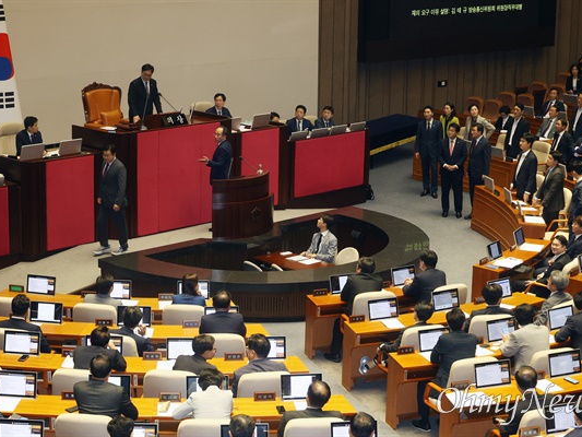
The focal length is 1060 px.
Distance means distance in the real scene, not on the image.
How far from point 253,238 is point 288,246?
25.2 inches

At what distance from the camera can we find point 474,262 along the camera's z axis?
13528mm

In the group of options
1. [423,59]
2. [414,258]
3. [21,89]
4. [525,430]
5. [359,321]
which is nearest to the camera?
[525,430]

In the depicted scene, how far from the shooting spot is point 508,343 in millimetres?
8695

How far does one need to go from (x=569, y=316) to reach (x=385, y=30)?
34.0ft

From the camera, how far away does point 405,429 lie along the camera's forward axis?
29.7 feet

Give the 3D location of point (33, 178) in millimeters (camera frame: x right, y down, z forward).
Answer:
(-2990, -462, 12342)

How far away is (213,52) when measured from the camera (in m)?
16.9

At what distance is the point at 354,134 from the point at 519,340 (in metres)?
7.49

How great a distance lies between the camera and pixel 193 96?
55.2 ft

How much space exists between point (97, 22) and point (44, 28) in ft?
3.04

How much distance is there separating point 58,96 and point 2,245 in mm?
3336

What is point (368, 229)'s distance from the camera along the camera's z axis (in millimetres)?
13769

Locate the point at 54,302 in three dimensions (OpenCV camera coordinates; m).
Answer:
(-2.19, 0.77, 9.83)

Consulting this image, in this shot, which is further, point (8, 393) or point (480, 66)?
point (480, 66)

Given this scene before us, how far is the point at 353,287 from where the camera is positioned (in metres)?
10.3

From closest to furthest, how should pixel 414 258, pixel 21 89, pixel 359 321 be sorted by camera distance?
pixel 359 321, pixel 414 258, pixel 21 89

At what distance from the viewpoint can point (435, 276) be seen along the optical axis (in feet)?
34.3

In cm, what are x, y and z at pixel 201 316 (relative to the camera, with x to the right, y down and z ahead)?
(-81, 89, 966)

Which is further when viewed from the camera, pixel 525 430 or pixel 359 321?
pixel 359 321

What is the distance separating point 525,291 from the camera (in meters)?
10.9

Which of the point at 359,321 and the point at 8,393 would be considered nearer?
the point at 8,393

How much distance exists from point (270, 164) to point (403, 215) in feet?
7.47
